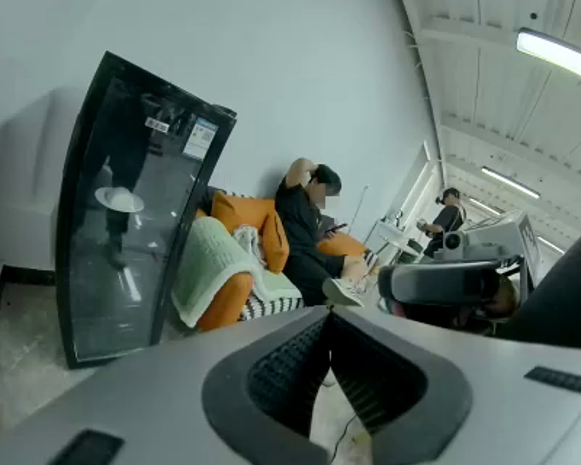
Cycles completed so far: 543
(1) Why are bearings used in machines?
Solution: Bearings support moving parts and reduce the friction between them.
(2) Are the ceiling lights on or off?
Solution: The ceiling lights are on.
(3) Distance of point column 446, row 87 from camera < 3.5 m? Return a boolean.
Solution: true
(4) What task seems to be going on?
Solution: No clear handling task is visible, as the gripper is not holding anything plain to see.
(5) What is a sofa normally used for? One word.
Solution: Sitting
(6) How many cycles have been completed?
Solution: 543 cycles
